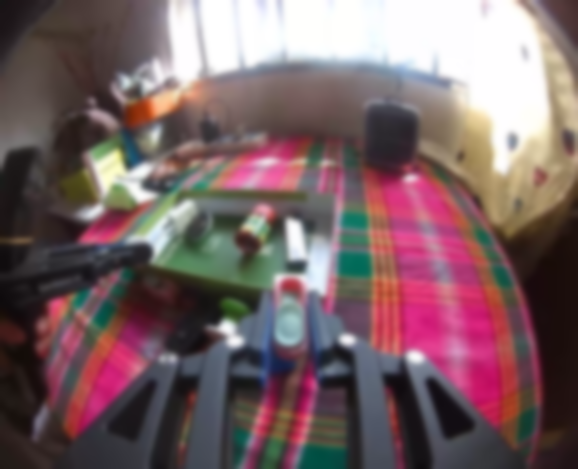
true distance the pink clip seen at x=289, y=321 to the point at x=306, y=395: 8.4 centimetres
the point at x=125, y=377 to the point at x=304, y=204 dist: 28.9 centimetres
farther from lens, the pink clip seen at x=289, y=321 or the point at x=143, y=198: The point at x=143, y=198
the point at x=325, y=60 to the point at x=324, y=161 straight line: 33.8 centimetres
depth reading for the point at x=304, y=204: 28.2 centimetres
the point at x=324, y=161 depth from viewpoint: 42.3 centimetres
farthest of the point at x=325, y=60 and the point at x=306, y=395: The point at x=325, y=60
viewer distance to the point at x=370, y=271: 21.8 centimetres
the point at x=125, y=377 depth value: 14.0 centimetres
